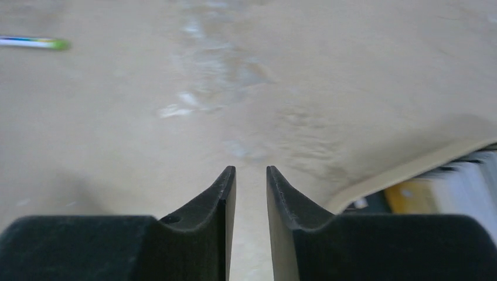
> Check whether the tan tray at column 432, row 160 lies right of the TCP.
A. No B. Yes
B
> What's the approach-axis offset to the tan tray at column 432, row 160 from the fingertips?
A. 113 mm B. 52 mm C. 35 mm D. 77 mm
B
